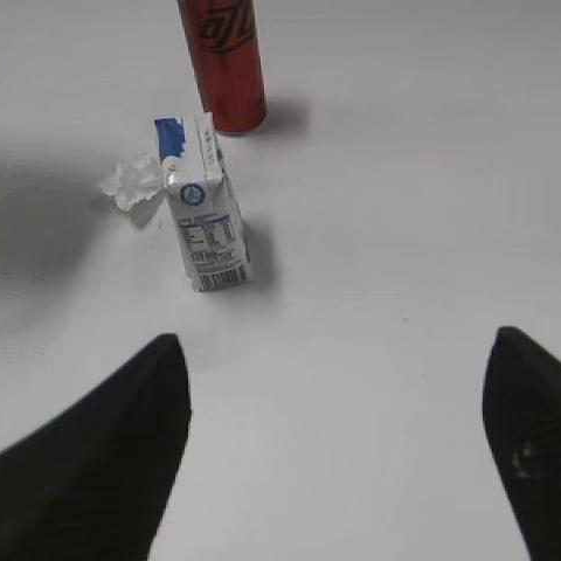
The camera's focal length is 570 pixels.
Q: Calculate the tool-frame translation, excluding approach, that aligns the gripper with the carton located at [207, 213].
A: Left by 7.4 cm, down by 4.1 cm.
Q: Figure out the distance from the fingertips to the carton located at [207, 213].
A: 23.4 cm.
